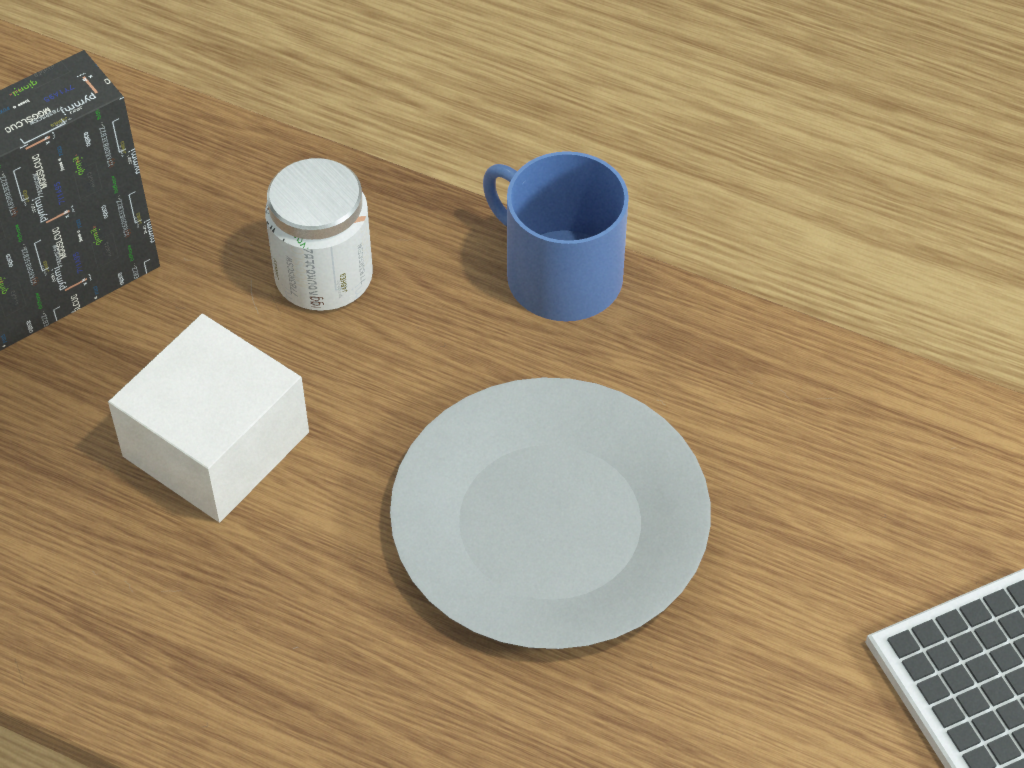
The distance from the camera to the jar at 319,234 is 1.5 metres.
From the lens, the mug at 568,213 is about 1.6 metres away.
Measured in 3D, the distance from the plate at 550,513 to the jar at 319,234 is 0.3 metres.
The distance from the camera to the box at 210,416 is 1.5 metres.
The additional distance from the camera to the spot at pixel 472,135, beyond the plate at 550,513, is 1.3 metres.
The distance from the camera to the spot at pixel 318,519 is 1.5 metres.
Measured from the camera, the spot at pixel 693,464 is 1.5 metres away.
